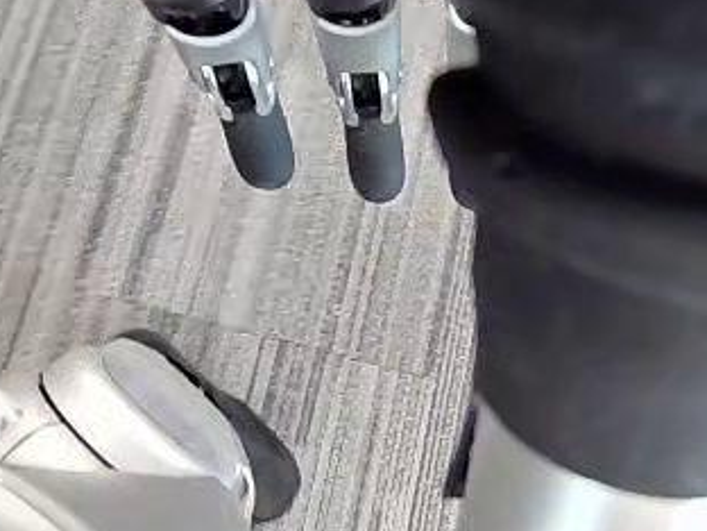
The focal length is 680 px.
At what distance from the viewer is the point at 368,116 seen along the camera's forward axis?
0.535 feet

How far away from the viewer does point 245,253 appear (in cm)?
61.0

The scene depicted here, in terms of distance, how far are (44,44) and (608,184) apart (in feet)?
2.016

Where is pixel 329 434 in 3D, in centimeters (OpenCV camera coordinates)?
(-2.0, 15.0, 60.9)

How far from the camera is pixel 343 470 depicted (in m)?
0.608

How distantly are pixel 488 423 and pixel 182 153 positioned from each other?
0.548 m

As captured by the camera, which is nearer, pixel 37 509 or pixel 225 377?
pixel 37 509

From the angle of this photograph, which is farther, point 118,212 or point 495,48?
point 118,212

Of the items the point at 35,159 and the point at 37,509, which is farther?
the point at 35,159

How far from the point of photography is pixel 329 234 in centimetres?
64.0

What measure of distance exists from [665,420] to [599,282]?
1.4 cm

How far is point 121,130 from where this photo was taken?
593 mm

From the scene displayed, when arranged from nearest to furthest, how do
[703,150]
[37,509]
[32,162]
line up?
[703,150] < [37,509] < [32,162]

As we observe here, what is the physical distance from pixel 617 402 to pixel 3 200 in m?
0.573

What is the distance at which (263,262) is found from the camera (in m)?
0.614

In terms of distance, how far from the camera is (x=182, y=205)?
0.598 meters

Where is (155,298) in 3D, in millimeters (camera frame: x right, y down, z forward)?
(-155, 28, 578)

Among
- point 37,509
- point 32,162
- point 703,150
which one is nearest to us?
point 703,150

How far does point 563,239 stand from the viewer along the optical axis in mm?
54

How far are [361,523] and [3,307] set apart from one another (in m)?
0.331

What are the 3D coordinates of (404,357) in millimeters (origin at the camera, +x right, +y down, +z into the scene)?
(49, 87, 646)

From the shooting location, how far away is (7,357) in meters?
0.537

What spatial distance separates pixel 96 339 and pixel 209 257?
107 millimetres
